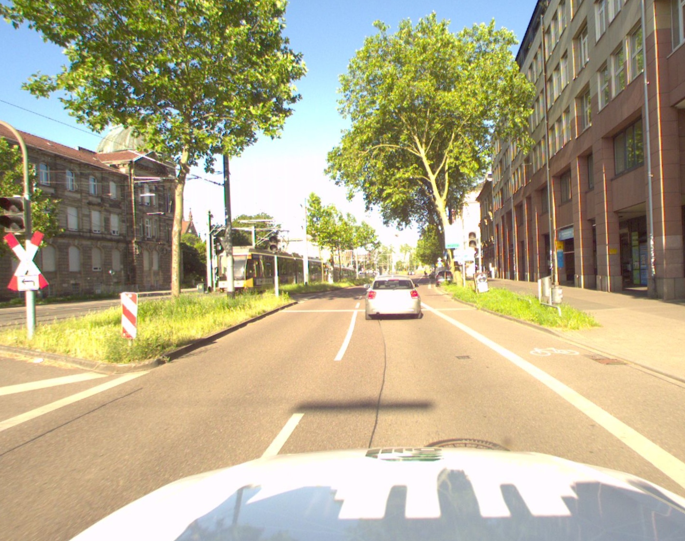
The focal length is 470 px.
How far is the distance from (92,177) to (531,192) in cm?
5158

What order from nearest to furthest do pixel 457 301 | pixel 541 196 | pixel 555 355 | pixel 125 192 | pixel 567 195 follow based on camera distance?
pixel 555 355, pixel 457 301, pixel 567 195, pixel 541 196, pixel 125 192

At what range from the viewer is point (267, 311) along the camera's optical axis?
691 inches

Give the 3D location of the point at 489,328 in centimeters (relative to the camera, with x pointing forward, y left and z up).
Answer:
(1173, -390, -150)

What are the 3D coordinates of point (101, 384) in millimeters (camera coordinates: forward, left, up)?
(6980, 3299, -1580)

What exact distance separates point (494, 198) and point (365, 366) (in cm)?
5663

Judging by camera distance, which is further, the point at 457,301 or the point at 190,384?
the point at 457,301

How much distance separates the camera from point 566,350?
8.39 meters

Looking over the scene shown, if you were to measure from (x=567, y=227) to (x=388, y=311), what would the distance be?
69.0 ft

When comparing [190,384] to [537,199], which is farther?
[537,199]

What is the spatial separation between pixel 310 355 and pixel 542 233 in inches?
1238

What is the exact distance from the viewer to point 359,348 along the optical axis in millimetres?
9368

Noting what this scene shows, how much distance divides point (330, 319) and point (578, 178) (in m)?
17.8

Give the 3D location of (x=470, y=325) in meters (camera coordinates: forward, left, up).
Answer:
(12.40, -3.59, -1.49)

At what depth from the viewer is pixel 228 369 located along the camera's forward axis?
25.6 ft

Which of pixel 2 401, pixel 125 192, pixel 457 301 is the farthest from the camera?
pixel 125 192

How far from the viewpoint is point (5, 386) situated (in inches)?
284

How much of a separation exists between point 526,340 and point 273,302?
11.9 meters

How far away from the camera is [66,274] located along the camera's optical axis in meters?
55.6

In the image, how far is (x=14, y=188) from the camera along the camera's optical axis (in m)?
36.2

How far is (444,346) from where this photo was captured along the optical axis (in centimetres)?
933

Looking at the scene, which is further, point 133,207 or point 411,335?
point 133,207

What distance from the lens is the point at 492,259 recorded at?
209 ft
